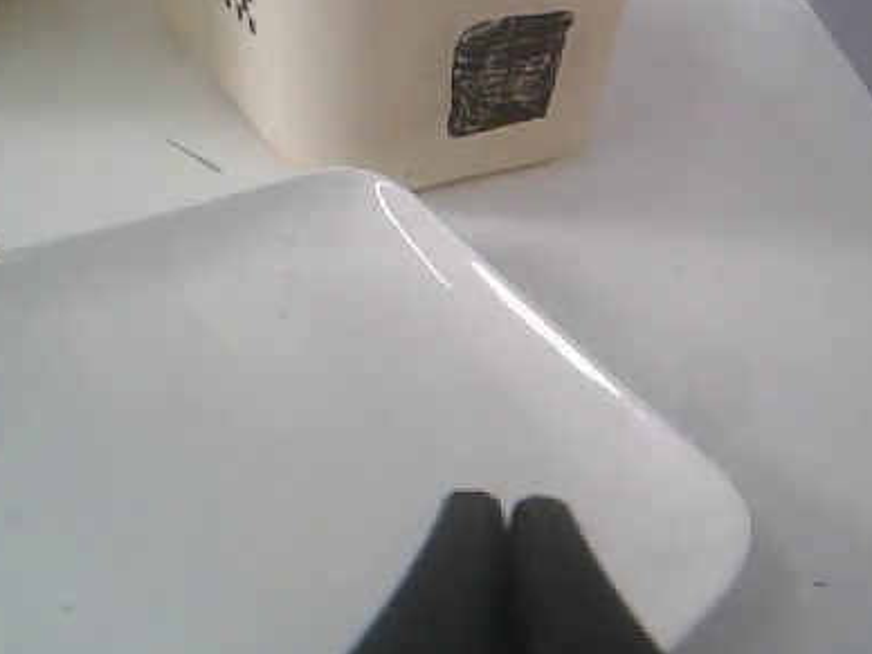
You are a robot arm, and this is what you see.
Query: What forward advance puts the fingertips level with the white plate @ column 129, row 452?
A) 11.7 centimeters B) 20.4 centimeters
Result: B
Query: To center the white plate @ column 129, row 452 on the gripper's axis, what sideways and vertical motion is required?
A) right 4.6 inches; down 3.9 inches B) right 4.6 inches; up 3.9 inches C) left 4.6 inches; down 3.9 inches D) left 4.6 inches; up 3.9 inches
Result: C
